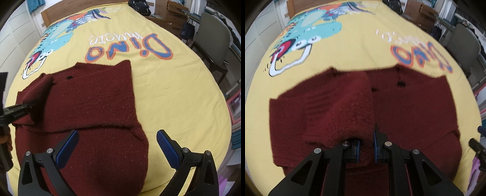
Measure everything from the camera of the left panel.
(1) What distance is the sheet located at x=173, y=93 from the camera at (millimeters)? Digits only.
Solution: 223
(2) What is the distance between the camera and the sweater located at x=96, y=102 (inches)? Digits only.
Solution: 8.2
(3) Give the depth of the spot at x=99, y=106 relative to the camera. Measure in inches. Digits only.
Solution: 8.0
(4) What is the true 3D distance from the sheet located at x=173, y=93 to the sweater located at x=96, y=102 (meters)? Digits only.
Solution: 0.201
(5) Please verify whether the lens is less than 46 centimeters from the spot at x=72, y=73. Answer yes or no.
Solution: yes
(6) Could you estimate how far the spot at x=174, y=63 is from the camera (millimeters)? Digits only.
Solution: 270
